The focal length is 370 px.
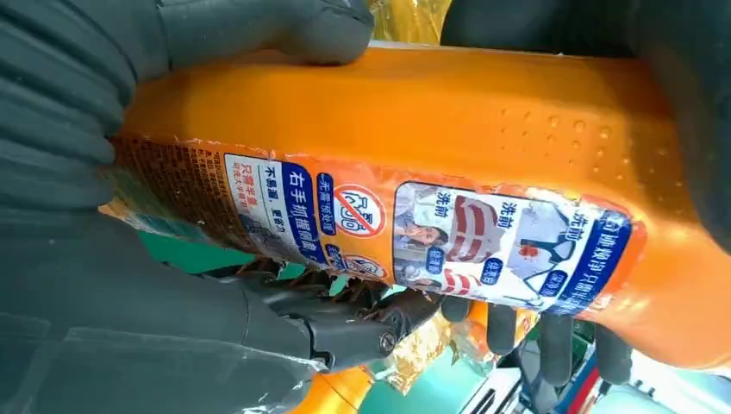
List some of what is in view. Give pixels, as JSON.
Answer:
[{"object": "label", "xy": [449, 234]}]

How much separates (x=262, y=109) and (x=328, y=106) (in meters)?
0.019

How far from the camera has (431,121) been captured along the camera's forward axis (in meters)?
0.092

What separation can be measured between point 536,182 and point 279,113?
0.225 ft

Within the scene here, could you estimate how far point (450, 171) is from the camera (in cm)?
9.0

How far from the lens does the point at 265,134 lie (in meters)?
0.103

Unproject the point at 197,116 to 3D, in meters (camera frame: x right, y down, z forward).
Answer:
(-0.049, -0.027, 0.109)

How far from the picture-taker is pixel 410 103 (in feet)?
0.309

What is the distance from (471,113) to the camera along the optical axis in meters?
0.090

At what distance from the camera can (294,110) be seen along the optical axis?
102mm

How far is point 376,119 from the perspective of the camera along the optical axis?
9.6 centimetres

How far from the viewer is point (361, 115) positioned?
3.83 inches

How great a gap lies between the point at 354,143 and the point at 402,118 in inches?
0.53

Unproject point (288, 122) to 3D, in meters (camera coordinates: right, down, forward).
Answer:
(-0.021, -0.024, 0.102)
